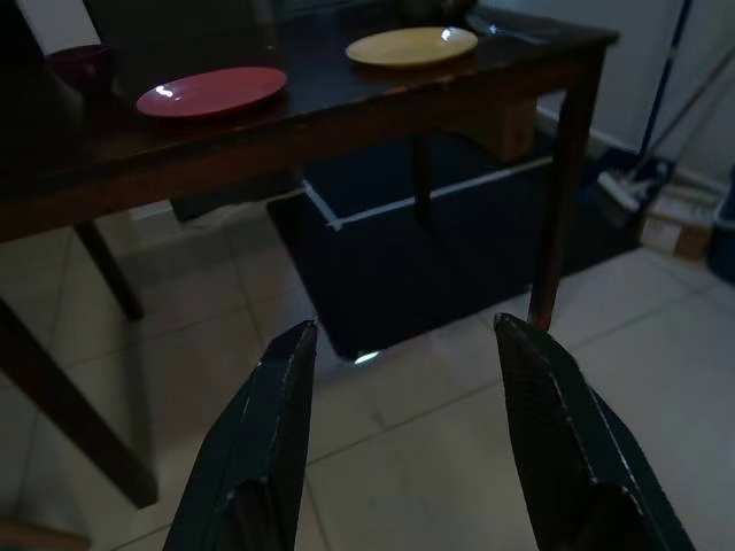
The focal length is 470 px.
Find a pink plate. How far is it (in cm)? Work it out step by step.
Location: (172, 98)
Opposite edges: (138, 108), (286, 77)
Span in pixels = sqrt((286 - 138)^2 + (108 - 77)^2) = 151 px
Actual span ≈ 20.9 cm
Depth = focal length * actual span / span in pixels = 470 * 20.9 / 151 = 65.1 cm
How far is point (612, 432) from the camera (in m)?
0.072
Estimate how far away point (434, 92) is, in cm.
65.1
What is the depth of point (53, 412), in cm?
71.1
